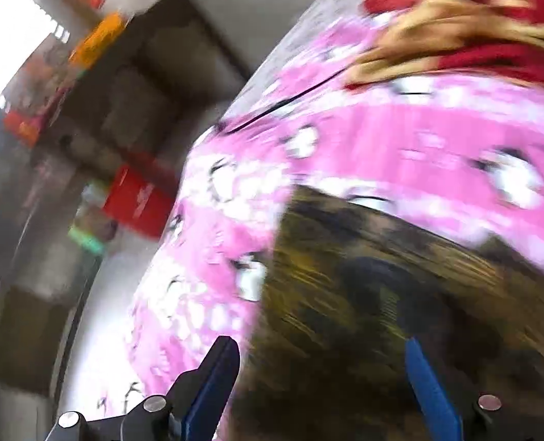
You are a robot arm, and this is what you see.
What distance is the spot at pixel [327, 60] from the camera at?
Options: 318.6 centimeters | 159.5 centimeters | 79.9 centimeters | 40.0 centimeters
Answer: 40.0 centimeters
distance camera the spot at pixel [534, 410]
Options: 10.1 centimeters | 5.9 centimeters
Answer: 10.1 centimeters
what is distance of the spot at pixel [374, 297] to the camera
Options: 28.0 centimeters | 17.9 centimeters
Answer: 17.9 centimeters
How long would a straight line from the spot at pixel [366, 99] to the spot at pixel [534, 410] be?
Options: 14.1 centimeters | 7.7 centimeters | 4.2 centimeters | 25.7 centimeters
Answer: 25.7 centimeters
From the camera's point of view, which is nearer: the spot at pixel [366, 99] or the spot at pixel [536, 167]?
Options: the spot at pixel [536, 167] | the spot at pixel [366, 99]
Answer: the spot at pixel [536, 167]
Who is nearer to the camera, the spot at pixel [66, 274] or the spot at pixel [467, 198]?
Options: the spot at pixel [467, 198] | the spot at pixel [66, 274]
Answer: the spot at pixel [467, 198]
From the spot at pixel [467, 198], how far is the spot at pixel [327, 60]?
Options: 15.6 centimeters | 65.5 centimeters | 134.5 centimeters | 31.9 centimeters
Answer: 31.9 centimeters
